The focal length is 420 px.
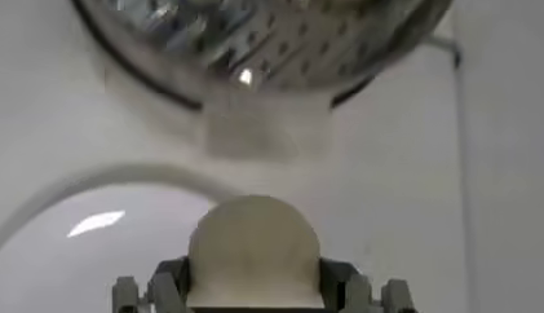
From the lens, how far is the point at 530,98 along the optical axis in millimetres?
472

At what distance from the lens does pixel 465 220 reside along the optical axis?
53.6 cm

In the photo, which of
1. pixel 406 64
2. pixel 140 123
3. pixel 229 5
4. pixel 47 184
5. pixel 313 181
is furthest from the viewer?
pixel 406 64

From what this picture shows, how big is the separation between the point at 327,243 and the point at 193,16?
0.938ft

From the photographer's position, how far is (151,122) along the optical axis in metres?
0.448

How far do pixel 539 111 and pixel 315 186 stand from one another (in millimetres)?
240

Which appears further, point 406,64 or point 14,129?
point 406,64

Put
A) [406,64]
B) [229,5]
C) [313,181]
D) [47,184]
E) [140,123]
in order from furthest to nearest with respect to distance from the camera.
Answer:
[406,64] > [313,181] > [140,123] > [47,184] > [229,5]

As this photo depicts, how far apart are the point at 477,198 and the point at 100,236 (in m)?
0.433

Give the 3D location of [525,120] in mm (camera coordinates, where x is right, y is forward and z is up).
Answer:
(268, 476, 37)

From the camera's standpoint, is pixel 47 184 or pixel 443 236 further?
pixel 443 236

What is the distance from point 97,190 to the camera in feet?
1.285

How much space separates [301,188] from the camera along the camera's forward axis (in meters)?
0.484

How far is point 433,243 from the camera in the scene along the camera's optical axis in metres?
0.518

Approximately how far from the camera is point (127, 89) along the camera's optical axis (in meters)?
0.446

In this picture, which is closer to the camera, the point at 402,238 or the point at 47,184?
the point at 47,184

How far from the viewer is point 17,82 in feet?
1.362

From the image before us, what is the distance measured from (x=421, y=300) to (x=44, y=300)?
0.408m

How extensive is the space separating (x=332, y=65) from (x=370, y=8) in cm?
6.2

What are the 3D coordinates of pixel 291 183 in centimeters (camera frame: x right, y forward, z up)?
(2.1, 48.1, -3.0)

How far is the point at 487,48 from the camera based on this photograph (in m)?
0.534

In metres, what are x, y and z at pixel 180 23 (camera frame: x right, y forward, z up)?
(-0.071, 0.321, 0.101)

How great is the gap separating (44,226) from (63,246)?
26 mm
